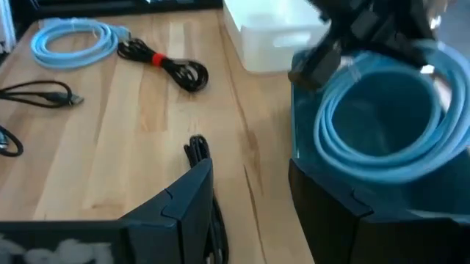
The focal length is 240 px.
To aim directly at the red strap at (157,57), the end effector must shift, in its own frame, up.
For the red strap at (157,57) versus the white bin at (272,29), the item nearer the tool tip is the white bin.
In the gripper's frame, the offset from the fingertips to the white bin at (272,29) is 0.041 m to the right, 0.071 m up and 0.251 m forward.
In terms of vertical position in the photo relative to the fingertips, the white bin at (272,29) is further up.
